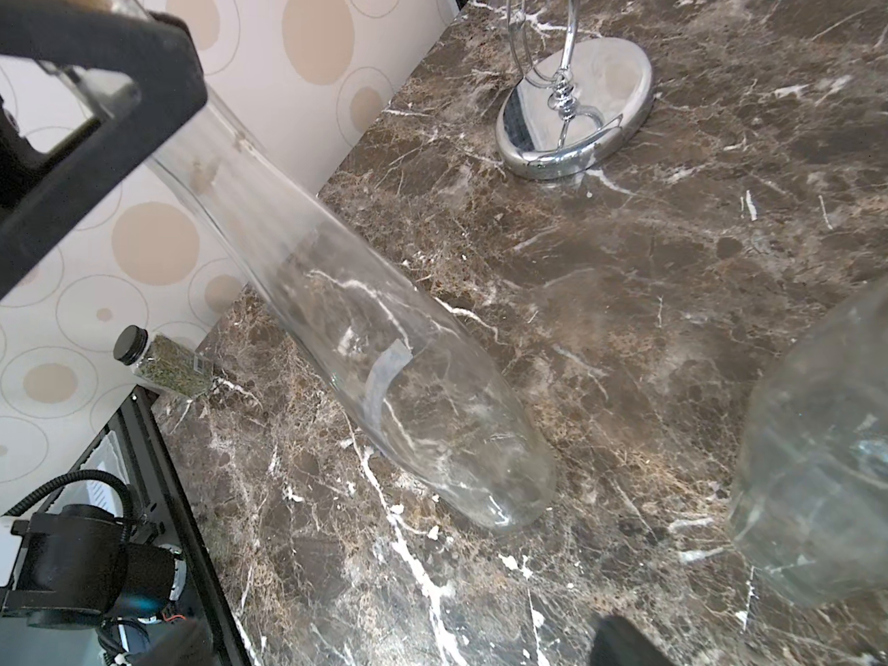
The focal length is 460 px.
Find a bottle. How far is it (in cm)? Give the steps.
Location: (168, 368)
Endpoints: (149, 386), (175, 341)
Size in the image = sqrt((175 - 149)^2 + (386 - 341)^2) = 52 px
Real size ≈ 5.9 cm
Depth = focal length * real size / size in the image = 460 * 5.9 / 52 = 52.2 cm
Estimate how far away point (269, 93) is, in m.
0.598
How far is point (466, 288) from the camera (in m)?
0.434
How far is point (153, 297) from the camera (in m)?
0.634
